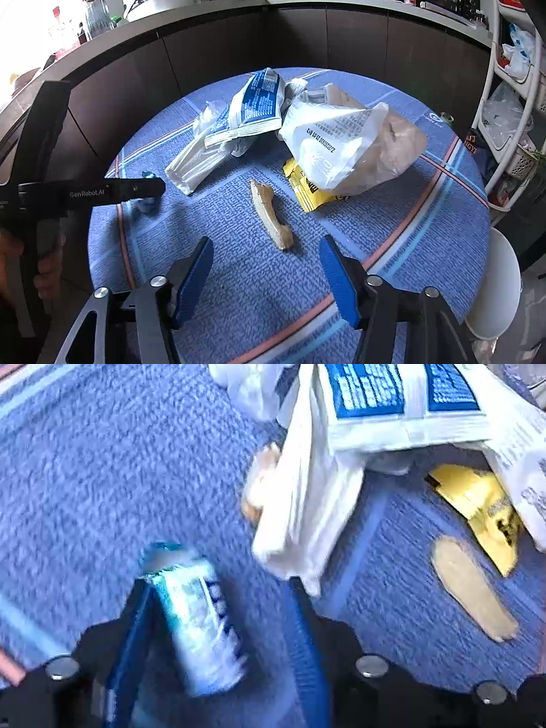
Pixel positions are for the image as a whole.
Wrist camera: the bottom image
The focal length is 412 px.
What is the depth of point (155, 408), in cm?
16.8
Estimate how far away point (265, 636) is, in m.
0.134
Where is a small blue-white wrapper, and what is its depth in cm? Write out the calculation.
Position in the image: (200, 622)
Edge pixels: (166, 627), (227, 603)
Span in the image = √((227 - 166)² + (627 - 603)²) = 66 px
True span ≈ 1.8 cm
Distance = focal length × true span / span in the image = 412 × 1.8 / 66 = 11.2 cm
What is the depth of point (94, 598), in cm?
12.2
